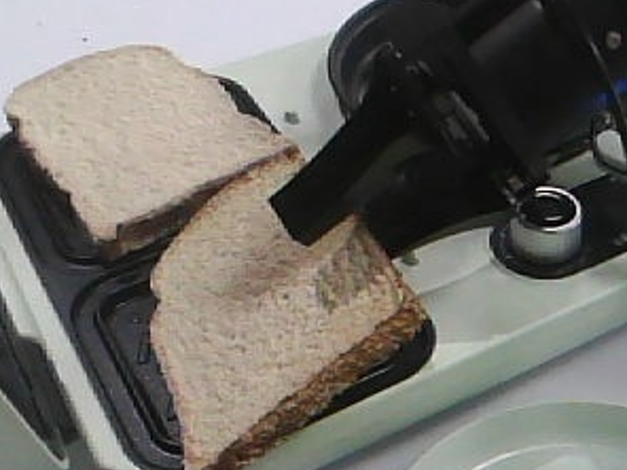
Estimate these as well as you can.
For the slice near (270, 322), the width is 4 in.
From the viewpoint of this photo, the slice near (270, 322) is 16 in away.
